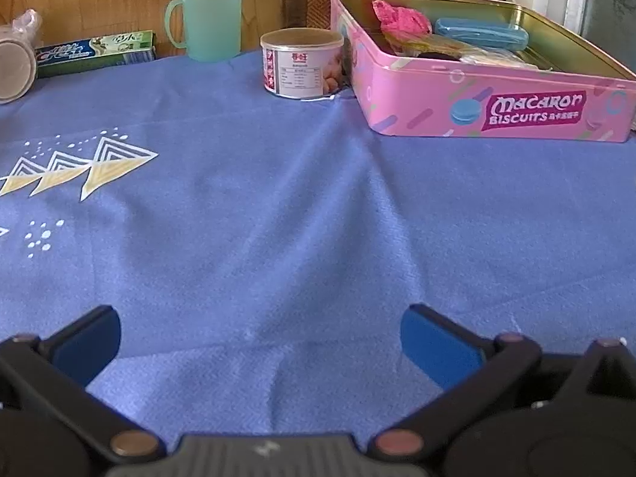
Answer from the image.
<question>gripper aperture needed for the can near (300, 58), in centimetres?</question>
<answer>approx. 7.8 centimetres</answer>
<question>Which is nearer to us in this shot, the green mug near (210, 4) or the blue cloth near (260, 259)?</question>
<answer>the blue cloth</answer>
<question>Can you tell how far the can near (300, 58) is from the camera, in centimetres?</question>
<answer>approx. 40.0 centimetres</answer>
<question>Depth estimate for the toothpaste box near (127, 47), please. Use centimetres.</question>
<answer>approx. 54.9 centimetres</answer>
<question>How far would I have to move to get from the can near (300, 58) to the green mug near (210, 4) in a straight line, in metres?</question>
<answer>approx. 0.182 metres</answer>
